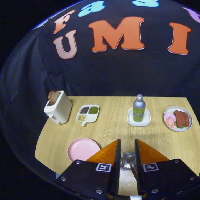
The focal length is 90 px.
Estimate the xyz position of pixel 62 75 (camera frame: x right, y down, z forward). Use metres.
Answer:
(-0.451, -0.315, 0.945)

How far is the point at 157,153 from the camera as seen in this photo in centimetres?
7.2

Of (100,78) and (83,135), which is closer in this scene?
(83,135)

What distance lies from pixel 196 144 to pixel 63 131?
2.721ft

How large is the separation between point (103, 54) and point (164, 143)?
728 millimetres

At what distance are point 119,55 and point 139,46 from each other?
0.502 feet

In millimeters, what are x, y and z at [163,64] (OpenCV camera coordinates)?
(384, -280, 436)

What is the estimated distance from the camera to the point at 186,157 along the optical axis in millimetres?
193

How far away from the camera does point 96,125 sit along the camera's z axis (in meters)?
0.534

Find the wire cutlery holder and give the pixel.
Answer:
(127, 161)

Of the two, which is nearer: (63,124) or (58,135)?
(58,135)

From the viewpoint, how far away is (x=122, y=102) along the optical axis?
63.1 centimetres

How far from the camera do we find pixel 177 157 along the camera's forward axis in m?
0.222

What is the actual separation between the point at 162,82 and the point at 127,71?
275 mm

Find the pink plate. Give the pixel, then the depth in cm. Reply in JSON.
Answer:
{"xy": [83, 148], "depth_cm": 42.5}

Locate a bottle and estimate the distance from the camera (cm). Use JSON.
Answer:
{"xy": [139, 111], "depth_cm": 39.2}

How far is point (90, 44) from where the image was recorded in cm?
54.1

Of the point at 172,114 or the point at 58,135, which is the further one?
the point at 58,135

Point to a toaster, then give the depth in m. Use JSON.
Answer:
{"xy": [58, 108], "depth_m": 0.550}

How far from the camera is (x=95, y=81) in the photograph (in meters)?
0.809

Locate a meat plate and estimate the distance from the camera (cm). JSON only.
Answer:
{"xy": [178, 118], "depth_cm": 35.8}

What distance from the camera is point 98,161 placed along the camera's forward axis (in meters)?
0.078

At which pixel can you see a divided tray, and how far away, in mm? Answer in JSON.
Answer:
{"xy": [87, 113], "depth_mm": 614}
